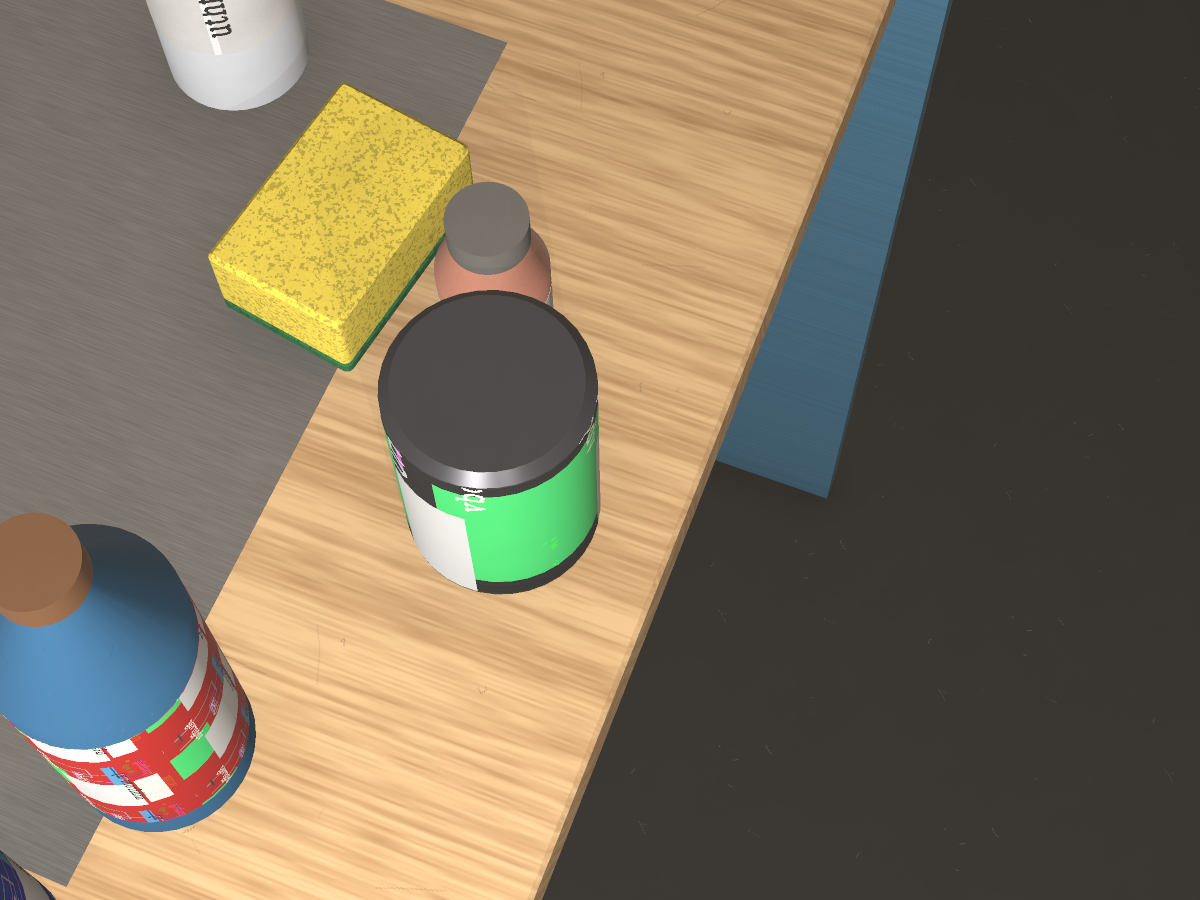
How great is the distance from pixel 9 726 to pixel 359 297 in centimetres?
20.4

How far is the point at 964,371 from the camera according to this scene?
1766mm

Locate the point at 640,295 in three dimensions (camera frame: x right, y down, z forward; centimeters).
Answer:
(1.6, -6.2, 81.1)

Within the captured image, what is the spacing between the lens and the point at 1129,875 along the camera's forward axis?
1586 mm

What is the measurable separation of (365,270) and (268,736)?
0.588 ft

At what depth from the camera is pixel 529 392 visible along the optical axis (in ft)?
2.204

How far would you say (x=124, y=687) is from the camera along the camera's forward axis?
60.4cm

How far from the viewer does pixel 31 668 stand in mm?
593

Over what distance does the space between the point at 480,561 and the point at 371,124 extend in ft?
0.621

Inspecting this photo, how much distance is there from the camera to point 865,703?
164.5 cm

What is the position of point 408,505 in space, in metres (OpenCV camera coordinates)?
(-0.068, 0.020, 0.720)

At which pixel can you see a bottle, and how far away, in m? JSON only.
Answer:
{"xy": [118, 674], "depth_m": 0.601}

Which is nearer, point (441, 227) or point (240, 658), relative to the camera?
point (240, 658)

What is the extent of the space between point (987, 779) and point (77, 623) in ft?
3.778

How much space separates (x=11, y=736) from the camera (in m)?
0.739

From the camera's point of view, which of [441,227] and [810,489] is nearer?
[441,227]

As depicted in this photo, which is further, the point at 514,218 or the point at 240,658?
the point at 240,658

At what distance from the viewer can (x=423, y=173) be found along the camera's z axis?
788mm
